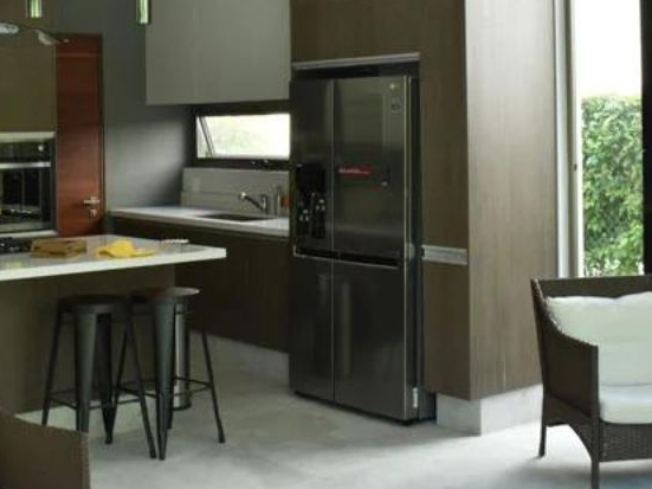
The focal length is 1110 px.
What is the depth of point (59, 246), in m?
5.23
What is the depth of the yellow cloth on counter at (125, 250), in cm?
523.8
